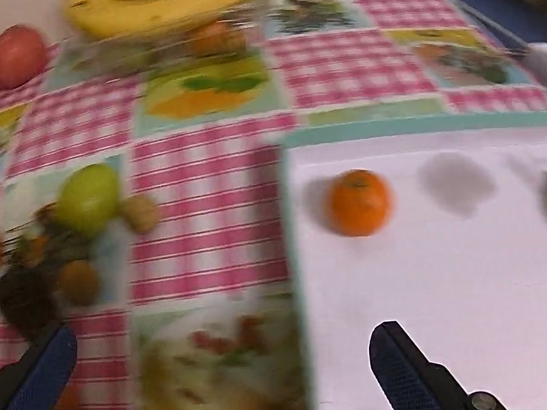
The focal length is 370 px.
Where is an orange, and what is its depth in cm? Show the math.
Location: (361, 202)
Edges: (359, 169), (359, 236)
Apparent span = 236 − 169 = 67 px
Physical span ≈ 3.4 cm
Depth = focal length × physical span ÷ apparent span = 370 × 3.4 ÷ 67 = 18.8 cm
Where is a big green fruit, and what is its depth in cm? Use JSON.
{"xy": [86, 205], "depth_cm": 20.6}
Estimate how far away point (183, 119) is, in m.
0.26
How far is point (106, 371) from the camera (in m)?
0.18
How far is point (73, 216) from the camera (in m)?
0.21
